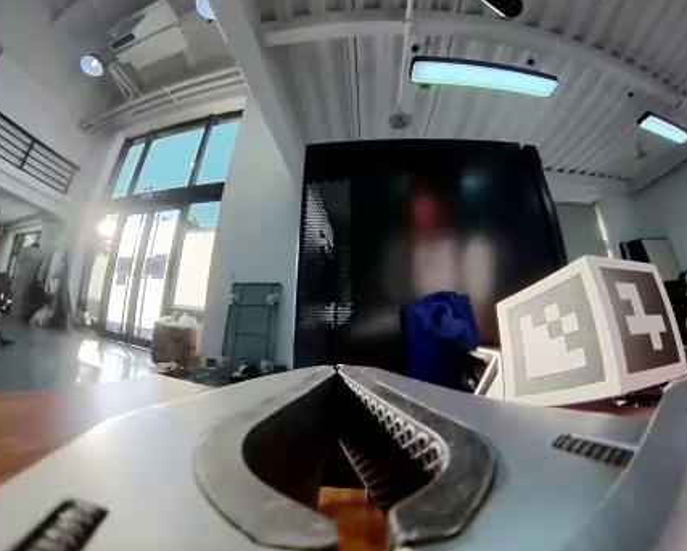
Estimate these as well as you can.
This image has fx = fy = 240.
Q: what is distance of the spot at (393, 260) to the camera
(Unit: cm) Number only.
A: 30.1
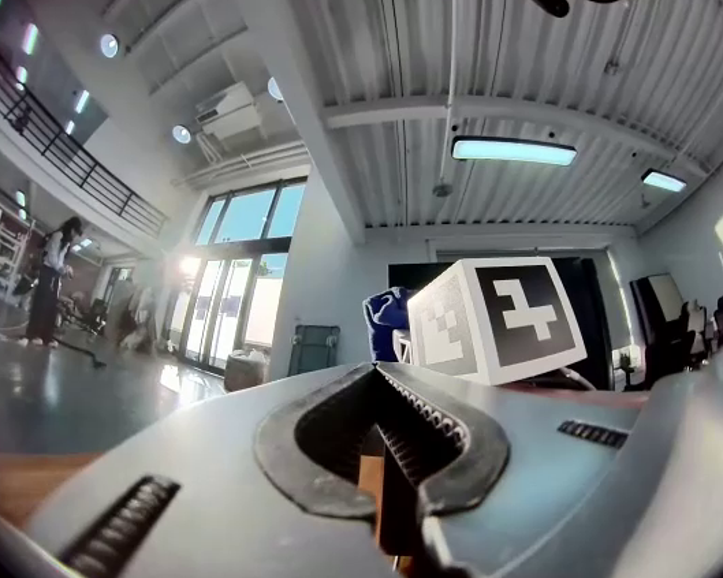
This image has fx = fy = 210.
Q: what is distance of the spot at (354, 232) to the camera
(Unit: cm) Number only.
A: 292.6
